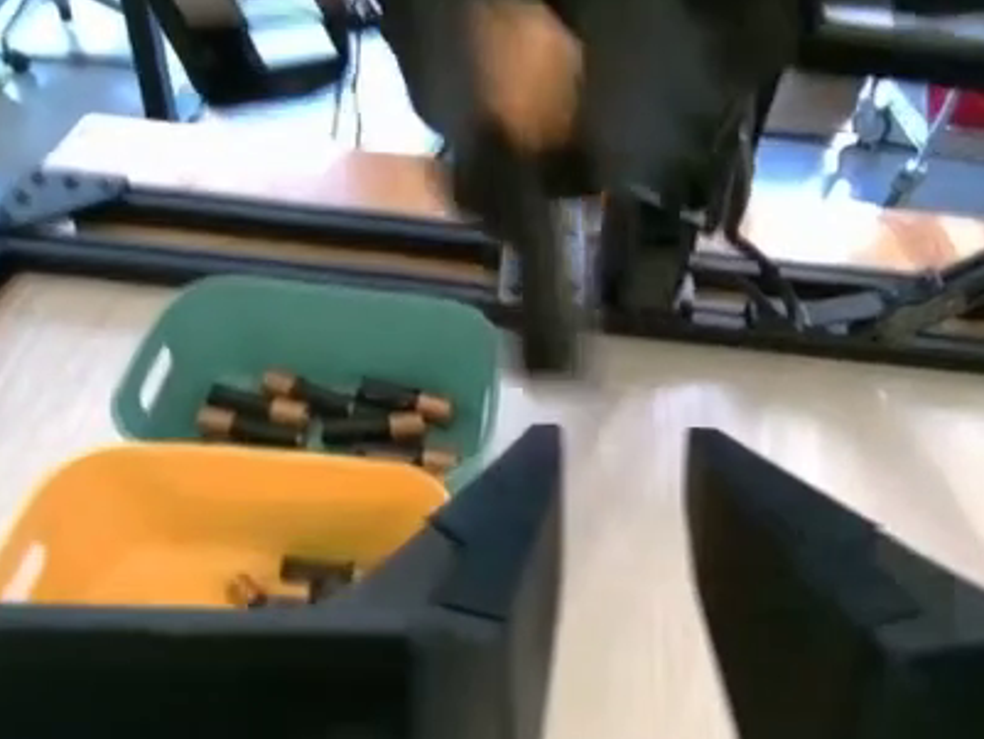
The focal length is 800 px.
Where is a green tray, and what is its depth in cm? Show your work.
Location: (241, 327)
Opposite edges: (141, 347), (497, 400)
Apparent size = sqrt((497 - 141)^2 + (400 - 347)^2) = 360 px
Actual size: about 16.0 cm
Depth = focal length * actual size / apparent size = 800 * 16.0 / 360 = 35.6 cm
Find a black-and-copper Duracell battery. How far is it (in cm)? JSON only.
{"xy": [384, 394], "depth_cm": 39.6}
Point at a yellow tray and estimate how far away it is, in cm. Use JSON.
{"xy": [160, 519], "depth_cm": 32.4}
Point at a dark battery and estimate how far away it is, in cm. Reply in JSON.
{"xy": [273, 408], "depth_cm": 38.2}
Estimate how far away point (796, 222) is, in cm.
57.8
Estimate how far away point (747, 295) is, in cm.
48.7
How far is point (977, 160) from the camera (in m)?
2.13
